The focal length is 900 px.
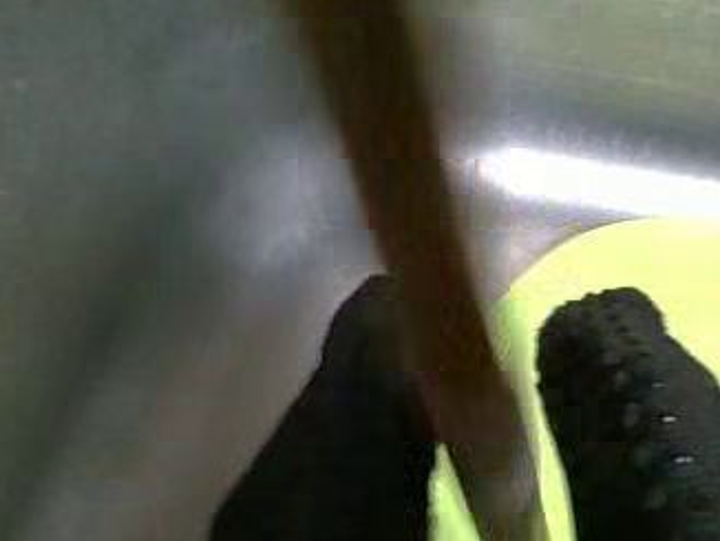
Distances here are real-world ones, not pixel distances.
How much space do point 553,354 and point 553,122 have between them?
0.948 feet

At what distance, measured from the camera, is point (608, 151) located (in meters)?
0.363

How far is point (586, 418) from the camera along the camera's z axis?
0.078m

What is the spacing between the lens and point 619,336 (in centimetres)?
8.3

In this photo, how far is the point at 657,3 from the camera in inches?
12.59

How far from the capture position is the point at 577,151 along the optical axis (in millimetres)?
365

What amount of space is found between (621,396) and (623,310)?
0.049 ft

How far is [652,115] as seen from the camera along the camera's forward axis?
354mm

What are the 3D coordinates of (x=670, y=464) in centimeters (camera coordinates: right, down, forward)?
(2.4, 1.5, 6.6)

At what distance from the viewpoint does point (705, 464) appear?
6.6 cm

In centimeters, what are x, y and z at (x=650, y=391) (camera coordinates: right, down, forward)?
(2.5, 1.0, 7.4)

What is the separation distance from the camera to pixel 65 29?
23.4cm

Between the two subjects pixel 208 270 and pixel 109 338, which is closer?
pixel 109 338

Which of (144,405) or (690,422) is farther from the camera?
(144,405)

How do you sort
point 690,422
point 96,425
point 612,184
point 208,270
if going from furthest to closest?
point 612,184
point 208,270
point 96,425
point 690,422

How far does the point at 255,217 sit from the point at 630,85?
159 mm

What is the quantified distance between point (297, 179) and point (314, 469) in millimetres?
285

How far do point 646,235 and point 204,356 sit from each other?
0.569 feet

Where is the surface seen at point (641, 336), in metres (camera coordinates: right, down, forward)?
(0.027, 0.006, 0.082)

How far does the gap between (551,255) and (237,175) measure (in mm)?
122

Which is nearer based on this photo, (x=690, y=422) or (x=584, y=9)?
(x=690, y=422)

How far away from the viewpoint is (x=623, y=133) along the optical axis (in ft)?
1.181

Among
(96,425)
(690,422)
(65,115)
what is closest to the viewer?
(690,422)
